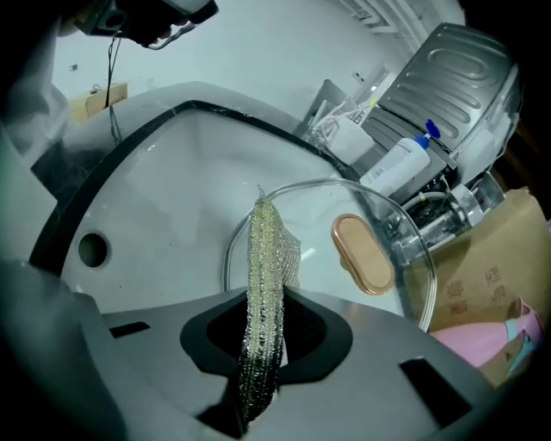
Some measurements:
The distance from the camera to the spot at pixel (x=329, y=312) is 6 centimeters.
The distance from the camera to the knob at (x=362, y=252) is 9 centimeters.
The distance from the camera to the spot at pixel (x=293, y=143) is 22 centimeters.
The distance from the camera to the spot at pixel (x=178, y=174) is 16 centimeters.
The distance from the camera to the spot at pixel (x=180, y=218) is 15 centimeters.
